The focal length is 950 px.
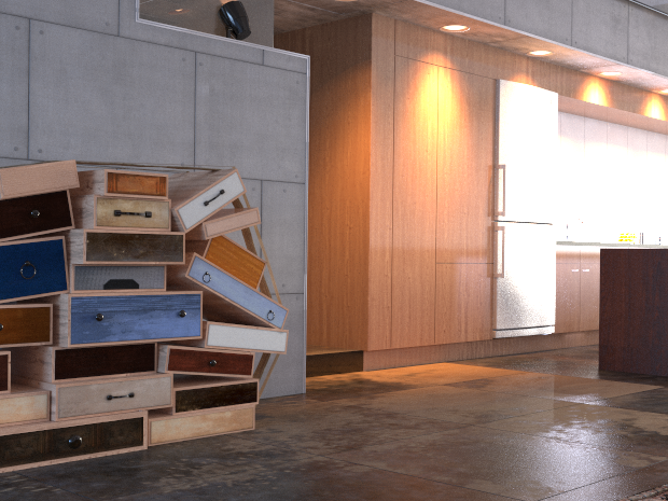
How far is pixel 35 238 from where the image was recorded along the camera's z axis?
4079 millimetres

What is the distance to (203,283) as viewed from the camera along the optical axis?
4600 millimetres

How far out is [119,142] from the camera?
5.12 metres

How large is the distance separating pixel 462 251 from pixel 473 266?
201 millimetres

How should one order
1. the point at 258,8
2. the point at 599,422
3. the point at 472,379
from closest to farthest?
the point at 599,422
the point at 258,8
the point at 472,379

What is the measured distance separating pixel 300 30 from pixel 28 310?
4.38 metres

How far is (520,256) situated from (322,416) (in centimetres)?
384

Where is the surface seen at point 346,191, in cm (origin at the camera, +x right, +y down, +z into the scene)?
(10, -46, 738)

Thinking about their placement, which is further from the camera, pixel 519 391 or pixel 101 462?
pixel 519 391

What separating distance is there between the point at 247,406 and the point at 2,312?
1.33 meters

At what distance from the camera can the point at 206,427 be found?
4582mm

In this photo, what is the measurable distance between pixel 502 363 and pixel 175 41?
13.0ft

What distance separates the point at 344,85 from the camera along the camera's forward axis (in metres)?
7.41

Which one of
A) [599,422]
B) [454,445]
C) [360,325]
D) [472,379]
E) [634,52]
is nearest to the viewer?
[454,445]

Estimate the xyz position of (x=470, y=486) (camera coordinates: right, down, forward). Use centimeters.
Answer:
(52, 90, 362)

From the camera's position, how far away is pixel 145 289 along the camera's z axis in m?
4.42

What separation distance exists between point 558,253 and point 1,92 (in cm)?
584

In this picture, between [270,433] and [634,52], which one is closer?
[270,433]

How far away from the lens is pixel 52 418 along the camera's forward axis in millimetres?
4052

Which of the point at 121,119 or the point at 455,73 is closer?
the point at 121,119

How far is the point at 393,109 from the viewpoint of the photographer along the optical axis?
740 cm

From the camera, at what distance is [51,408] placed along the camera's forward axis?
13.3 ft

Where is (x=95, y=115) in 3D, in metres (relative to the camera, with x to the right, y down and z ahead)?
(-1.24, -0.70, 5.02)
